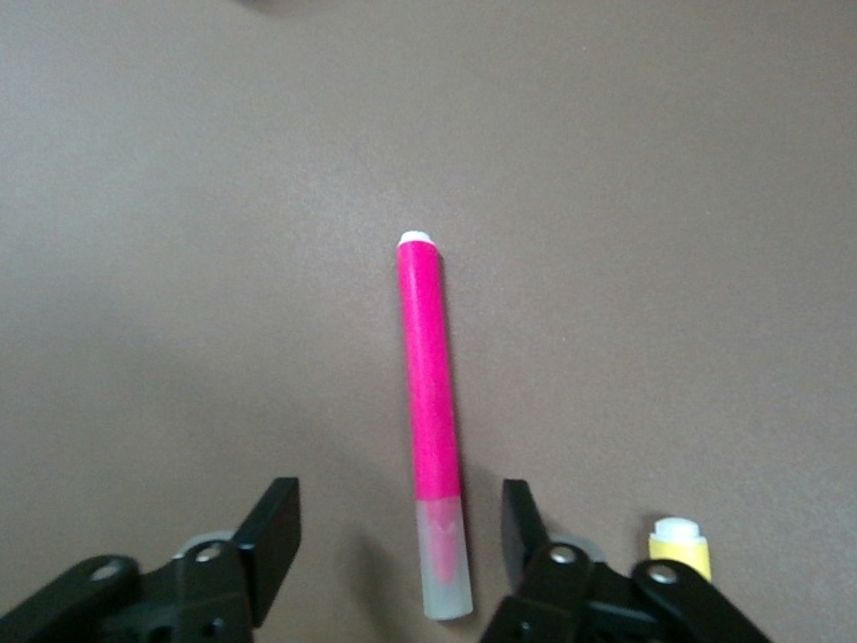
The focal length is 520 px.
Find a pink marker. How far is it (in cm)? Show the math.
Location: (447, 599)
Opposite edges: (417, 232), (449, 618)
Size in the image = √((449 − 417)² + (618 − 232)²) = 387 px
Physical size ≈ 13.1 cm
Distance from the camera = focal length × physical size ÷ size in the image = 520 × 13.1 ÷ 387 = 17.6 cm
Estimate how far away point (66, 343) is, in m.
0.241
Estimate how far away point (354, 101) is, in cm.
23.9
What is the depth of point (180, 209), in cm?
24.7
